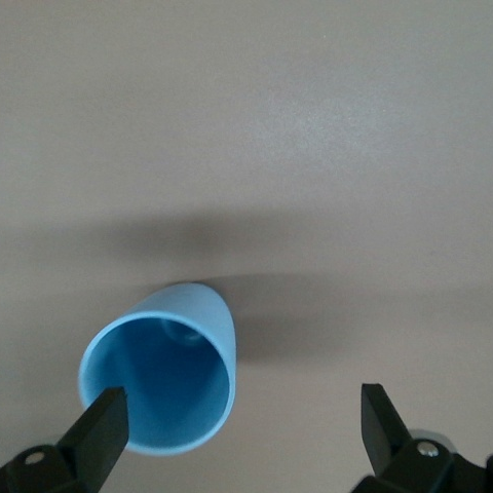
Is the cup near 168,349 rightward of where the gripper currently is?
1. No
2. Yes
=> 1. No
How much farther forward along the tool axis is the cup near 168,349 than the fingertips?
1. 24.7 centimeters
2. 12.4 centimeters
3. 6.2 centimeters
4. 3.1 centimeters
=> 2. 12.4 centimeters
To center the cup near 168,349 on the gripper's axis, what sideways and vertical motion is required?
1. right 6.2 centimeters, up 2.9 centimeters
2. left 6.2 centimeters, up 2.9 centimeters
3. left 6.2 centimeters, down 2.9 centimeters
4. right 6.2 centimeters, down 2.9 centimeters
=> 3. left 6.2 centimeters, down 2.9 centimeters
